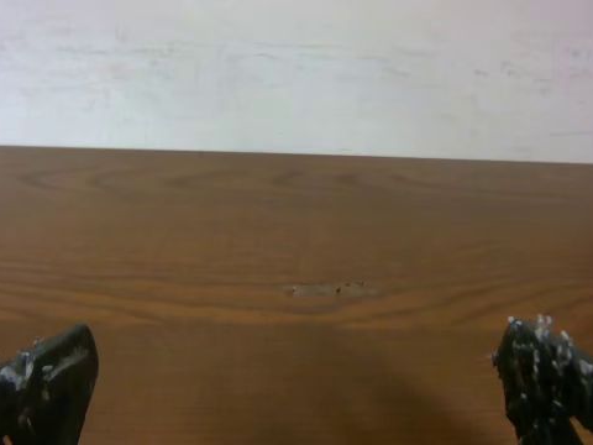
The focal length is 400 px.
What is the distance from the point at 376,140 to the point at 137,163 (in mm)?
352

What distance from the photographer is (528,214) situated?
49.5 cm

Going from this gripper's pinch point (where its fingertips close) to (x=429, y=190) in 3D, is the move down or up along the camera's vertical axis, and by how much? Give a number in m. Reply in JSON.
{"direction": "up", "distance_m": 0.076}

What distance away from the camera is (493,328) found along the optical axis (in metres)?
0.332

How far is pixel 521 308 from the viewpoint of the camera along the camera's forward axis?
0.353 meters

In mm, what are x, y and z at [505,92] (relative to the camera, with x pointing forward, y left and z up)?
(580, -302, 188)

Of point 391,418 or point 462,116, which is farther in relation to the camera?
point 462,116

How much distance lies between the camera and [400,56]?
1.803 feet

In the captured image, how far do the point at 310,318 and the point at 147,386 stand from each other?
133 mm

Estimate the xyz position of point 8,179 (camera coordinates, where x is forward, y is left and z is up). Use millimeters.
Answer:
(510, 375, 55)

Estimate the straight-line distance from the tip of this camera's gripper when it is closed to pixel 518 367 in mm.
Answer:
51

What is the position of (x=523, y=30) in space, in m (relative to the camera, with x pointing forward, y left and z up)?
(0.538, -0.304, 0.258)

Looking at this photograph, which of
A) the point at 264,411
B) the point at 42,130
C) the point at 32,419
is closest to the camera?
the point at 32,419

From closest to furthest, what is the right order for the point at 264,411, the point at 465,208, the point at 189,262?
1. the point at 264,411
2. the point at 189,262
3. the point at 465,208

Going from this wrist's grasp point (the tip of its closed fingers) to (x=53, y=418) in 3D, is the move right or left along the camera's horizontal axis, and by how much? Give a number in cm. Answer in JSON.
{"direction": "left", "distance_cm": 4.8}

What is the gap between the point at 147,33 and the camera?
524 mm

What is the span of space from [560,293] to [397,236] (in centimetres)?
15.8

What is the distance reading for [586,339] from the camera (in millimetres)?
326

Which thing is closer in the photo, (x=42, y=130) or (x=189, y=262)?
(x=189, y=262)

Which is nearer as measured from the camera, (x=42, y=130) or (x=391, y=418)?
(x=391, y=418)

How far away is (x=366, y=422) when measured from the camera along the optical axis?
258 millimetres

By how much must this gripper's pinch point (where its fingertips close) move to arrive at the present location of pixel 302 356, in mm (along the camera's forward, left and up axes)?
(205, -6, -66)

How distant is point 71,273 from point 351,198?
12.68 inches

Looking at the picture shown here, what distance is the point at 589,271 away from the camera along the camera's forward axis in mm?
403

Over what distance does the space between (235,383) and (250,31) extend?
44.2 cm

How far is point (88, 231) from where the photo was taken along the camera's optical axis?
16.61 inches

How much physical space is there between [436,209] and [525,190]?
0.153 meters
